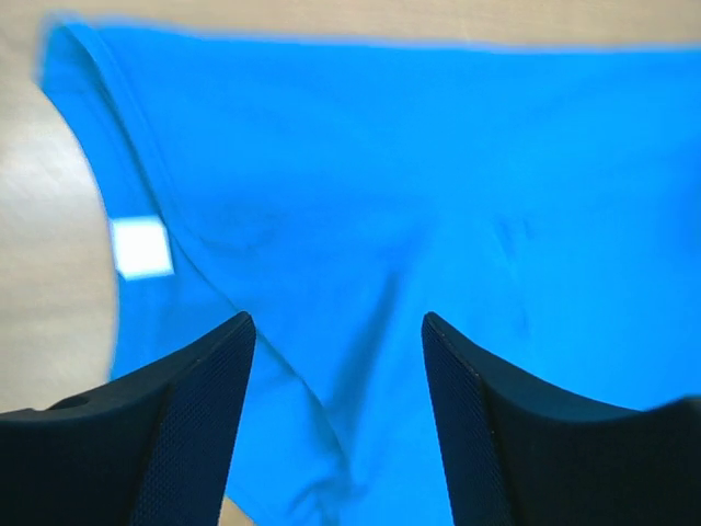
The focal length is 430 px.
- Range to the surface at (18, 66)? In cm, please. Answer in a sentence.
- Along the camera's viewing axis, the surface at (18, 66) is 18 cm out.
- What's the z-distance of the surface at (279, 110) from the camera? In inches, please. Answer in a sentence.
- The range from the camera to the surface at (279, 110) is 9 in.
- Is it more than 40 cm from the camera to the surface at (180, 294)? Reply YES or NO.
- NO
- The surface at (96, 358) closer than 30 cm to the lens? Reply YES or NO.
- YES
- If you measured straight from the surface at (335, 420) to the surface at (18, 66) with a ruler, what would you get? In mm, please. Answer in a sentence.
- A straight line from the surface at (335, 420) to the surface at (18, 66) would be 243 mm long.
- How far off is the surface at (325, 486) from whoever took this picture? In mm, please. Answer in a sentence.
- From where the picture was taken, the surface at (325, 486) is about 277 mm away.
